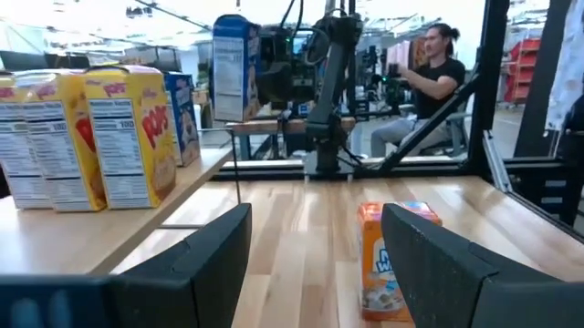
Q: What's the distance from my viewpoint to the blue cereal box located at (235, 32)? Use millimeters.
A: 349
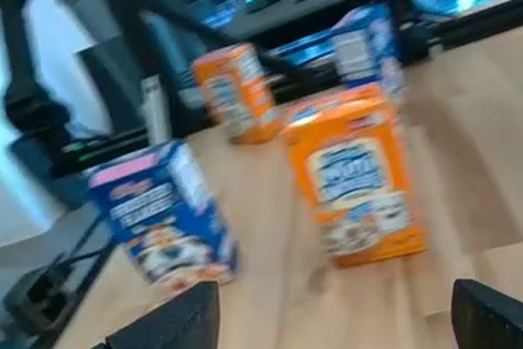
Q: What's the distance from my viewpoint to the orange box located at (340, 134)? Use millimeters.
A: 308
